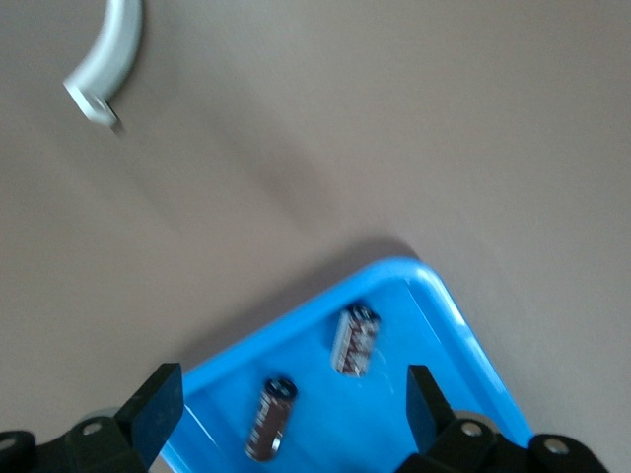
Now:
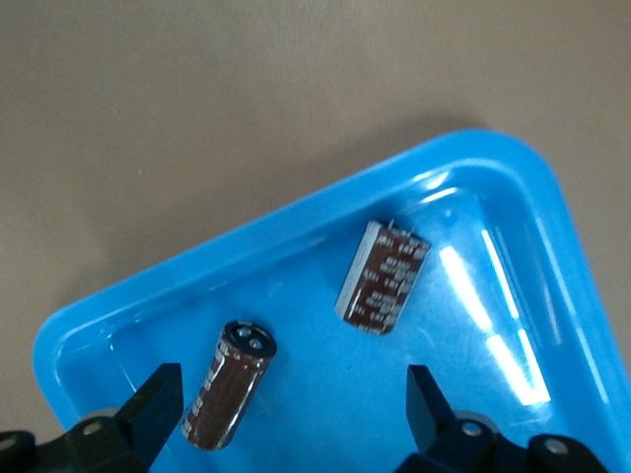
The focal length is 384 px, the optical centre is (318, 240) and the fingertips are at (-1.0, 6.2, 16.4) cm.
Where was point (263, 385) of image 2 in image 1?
[293, 417]
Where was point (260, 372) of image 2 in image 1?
[290, 409]
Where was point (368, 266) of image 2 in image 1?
[344, 338]
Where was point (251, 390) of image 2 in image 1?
[286, 421]
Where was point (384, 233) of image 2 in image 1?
[351, 317]
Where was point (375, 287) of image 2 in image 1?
[350, 349]
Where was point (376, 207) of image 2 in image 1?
[346, 303]
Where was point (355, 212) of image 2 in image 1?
[334, 307]
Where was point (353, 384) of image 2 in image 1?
[347, 411]
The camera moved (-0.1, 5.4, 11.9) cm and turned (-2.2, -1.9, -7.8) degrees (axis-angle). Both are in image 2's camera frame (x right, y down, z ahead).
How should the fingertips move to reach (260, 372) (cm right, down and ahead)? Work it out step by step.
In image 1: (290, 409)
Lens distortion: small
Corrected for the turn = (290, 409) rotated by (2.2, 1.9, 7.8) degrees = (282, 387)
Parallax in x = 282 - 260 = 22 px
Pixels from centre = 282 - 318 = -36 px
Depth = (focal length · move right - pixels from centre · move ahead) / parallax = (384 · (-0.1) - (-36) · 11.9) / 22 = (-38.4 - (-428.4)) / 22 = 390 / 22 = 17.7 cm
Right of the camera = (x - centre x) · depth / focal length = (260 - 318) · 17.7 / 384 = -2.7 cm
Down from the camera = (y - centre y) · depth / focal length = (372 - 240) · 17.7 / 384 = 6.1 cm
Offset = (right, down, depth) - fingertips = (-2.7, 6.1, 17.7) - (-1.0, 6.2, 16.4) = (-1.7, -0.1, 1.3) cm
Between the fingers? maybe
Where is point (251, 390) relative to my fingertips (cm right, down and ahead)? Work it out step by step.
In image 1: (286, 421)
Lens distortion: small
Corrected for the turn = (286, 421) rotated by (2.2, 1.9, 7.8) degrees = (276, 398)
Parallax in x = 276 - 251 = 25 px
Pixels from centre = 276 - 318 = -42 px
Depth = (focal length · move right - pixels from centre · move ahead) / parallax = (384 · (-0.1) - (-42) · 11.9) / 25 = (-38.4 - (-499.8)) / 25 = 461.4 / 25 = 18.5 cm
Right of the camera = (x - centre x) · depth / focal length = (251 - 318) · 18.5 / 384 = -3.2 cm
Down from the camera = (y - centre y) · depth / focal length = (390 - 240) · 18.5 / 384 = 7.2 cm
Offset = (right, down, depth) - fingertips = (-3.2, 7.2, 18.5) - (-1.0, 6.2, 16.4) = (-2.2, 1.0, 2.1) cm
Between the fingers? no
